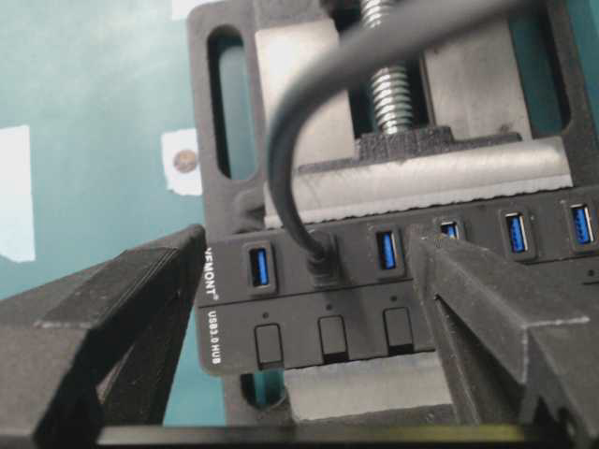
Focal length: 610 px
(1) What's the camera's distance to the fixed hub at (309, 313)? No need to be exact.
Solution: 0.20 m
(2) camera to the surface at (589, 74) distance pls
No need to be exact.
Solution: 0.26 m
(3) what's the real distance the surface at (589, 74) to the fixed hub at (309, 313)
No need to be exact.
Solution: 0.17 m
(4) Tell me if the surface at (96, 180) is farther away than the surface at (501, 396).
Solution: yep
